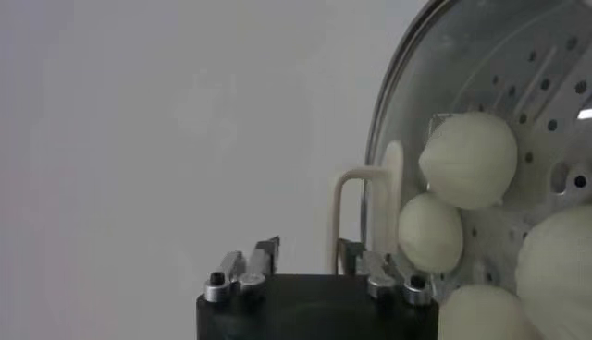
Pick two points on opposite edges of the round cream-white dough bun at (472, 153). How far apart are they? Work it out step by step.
Actual size: about 7.2 cm
Endpoints: (448, 202), (492, 115)
Size in pixels = sqrt((492 - 448)^2 + (202 - 115)^2) = 97 px
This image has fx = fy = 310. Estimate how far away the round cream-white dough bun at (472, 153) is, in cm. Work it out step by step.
Depth = focal length * actual size / size in pixels = 310 * 7.2 / 97 = 23.0 cm
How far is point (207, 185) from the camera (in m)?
0.496
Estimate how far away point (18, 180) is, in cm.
49.4
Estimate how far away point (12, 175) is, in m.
0.493
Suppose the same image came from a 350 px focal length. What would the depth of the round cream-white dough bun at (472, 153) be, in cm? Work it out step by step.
Depth = focal length * actual size / size in pixels = 350 * 7.2 / 97 = 26.0 cm
